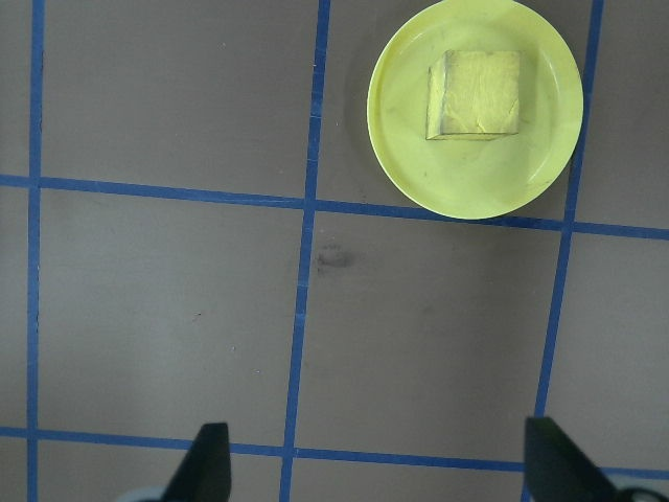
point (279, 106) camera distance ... 42.0 centimetres
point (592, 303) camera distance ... 45.2 centimetres
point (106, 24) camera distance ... 40.7 centimetres
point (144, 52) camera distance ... 41.1 centimetres
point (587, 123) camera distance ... 42.9 centimetres
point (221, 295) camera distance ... 44.1 centimetres
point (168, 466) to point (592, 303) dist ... 43.0 centimetres
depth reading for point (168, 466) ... 46.3 centimetres
